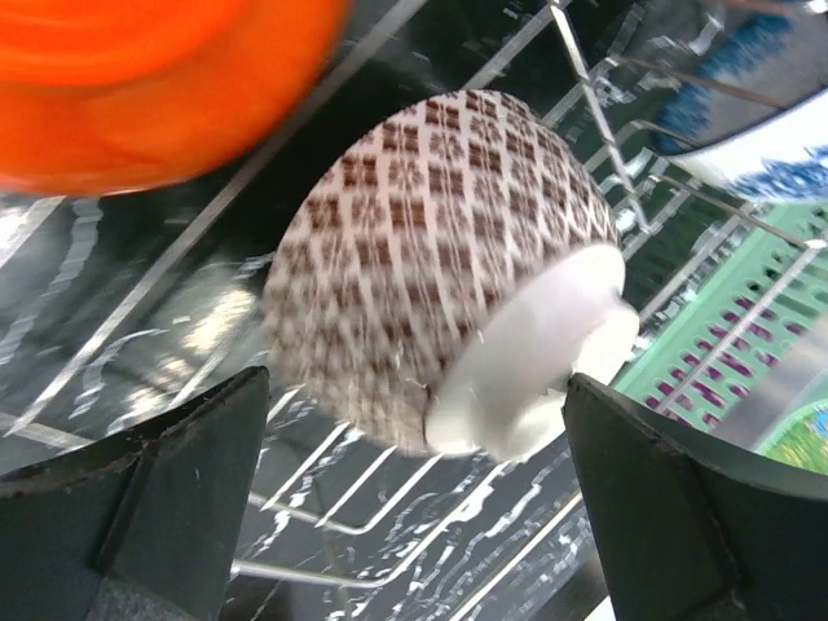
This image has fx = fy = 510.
Input: If this photo were flipped top to bottom, which half would the part of the blue-and-white bowl at (757, 152) appear in, right or left?
Output: right
Input: If the robot shifts sideways to the camera's left, does it go away from or toward the orange bowl at (136, 93)?
Output: toward
